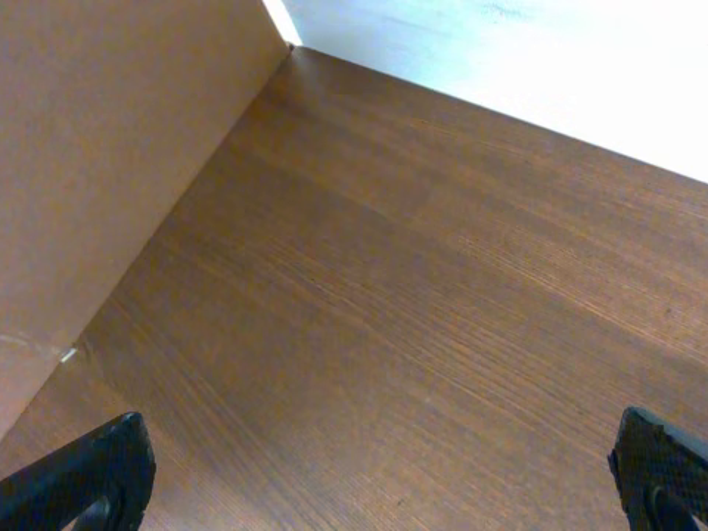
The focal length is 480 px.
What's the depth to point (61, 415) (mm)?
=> 494 millimeters.
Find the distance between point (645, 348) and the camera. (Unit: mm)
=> 359 millimeters.
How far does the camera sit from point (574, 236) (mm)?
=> 409 millimeters.
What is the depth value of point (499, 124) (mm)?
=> 473 millimeters.
